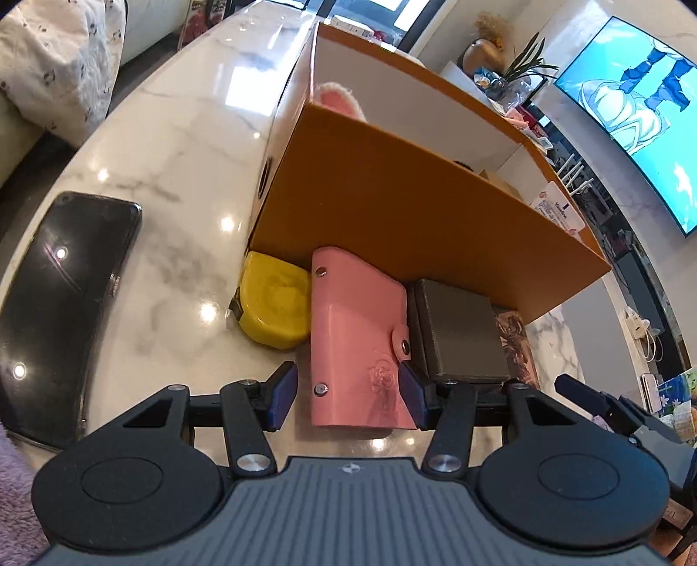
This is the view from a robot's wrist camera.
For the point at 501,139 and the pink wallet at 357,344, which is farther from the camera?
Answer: The point at 501,139.
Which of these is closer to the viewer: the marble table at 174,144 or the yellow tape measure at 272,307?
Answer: The yellow tape measure.
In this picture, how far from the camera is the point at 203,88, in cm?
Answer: 28.1 centimeters.
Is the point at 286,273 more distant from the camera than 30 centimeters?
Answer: Nope.
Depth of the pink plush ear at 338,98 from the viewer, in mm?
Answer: 178 millimeters.
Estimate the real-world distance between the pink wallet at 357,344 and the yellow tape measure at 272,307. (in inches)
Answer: 2.0 inches.
